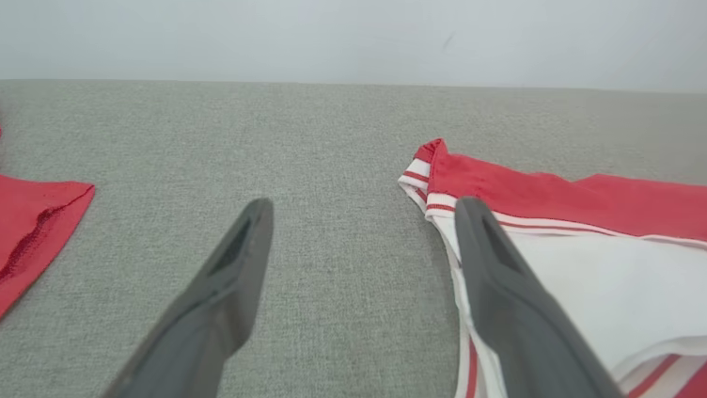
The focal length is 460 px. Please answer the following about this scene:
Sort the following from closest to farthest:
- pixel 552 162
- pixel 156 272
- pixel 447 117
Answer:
pixel 156 272 → pixel 552 162 → pixel 447 117

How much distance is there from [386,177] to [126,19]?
40.3 cm

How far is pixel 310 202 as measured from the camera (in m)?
0.269

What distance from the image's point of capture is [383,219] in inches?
10.37

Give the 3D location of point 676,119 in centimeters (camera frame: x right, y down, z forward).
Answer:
(30.2, -7.4, 41.4)

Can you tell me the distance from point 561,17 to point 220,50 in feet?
1.418

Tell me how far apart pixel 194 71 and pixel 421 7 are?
0.945ft

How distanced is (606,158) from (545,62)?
320 millimetres

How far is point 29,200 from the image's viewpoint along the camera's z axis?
246 mm

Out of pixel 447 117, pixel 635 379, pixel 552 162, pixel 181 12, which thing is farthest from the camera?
pixel 181 12

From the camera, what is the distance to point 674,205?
0.273 m

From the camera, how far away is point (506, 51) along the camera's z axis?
0.596 metres

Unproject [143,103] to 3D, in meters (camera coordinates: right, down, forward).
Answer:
(-0.170, -0.077, 0.369)

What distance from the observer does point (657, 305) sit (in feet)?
0.643

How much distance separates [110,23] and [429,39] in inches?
14.84

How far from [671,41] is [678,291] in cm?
57.5

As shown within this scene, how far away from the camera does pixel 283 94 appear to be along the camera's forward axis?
398mm

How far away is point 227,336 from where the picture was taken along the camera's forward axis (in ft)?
0.264

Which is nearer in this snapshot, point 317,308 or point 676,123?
point 317,308

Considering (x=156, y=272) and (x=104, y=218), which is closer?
(x=156, y=272)

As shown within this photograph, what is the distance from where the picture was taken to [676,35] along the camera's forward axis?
611mm

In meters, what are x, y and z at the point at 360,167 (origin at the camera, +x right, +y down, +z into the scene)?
(0.005, -0.020, 0.301)

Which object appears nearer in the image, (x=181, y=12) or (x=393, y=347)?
(x=393, y=347)
